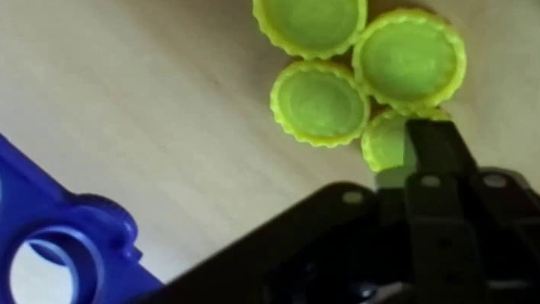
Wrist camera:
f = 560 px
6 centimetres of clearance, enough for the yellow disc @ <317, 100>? yes
